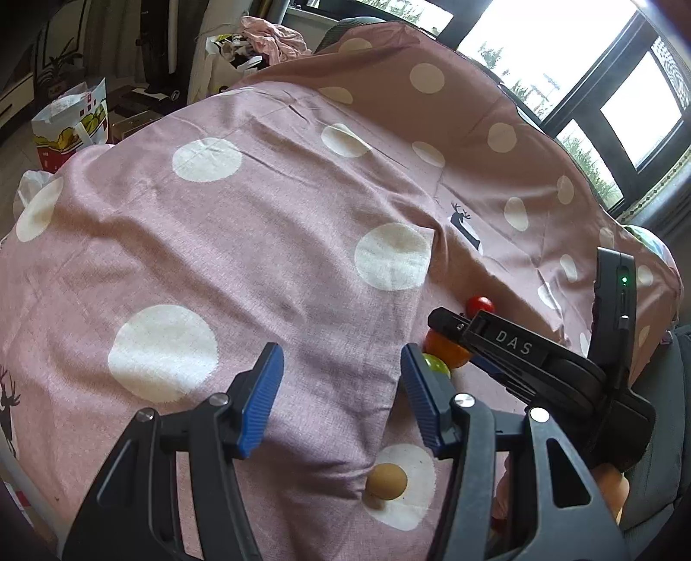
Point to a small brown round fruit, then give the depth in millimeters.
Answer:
(387,481), 120 millimeters

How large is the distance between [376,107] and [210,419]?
0.51m

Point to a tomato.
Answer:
(480, 305)

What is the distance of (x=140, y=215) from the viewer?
0.14 metres

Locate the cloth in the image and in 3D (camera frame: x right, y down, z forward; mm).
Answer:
[259, 242], at (-65, -30, 188)

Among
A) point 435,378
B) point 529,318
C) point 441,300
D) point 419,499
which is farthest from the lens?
point 529,318

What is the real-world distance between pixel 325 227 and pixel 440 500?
0.24 metres

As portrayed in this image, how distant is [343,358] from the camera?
0.508 ft

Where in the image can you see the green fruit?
(436, 365)

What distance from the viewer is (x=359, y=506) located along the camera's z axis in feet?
0.32

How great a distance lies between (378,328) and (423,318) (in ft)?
0.22

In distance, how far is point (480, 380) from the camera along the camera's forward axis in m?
0.21

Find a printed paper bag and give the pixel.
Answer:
[71, 123]

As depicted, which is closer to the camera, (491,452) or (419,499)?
(491,452)

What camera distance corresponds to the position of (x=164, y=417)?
67 millimetres

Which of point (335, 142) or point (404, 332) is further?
point (335, 142)

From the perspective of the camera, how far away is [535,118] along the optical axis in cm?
78.0

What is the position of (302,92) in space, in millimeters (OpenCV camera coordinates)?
(-69, -299, 336)

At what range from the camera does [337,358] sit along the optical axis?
0.15 m

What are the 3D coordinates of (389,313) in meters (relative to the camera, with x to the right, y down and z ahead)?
(0.029, 0.021, 0.178)

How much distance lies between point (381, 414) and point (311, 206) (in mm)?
176

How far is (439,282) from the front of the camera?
0.812ft
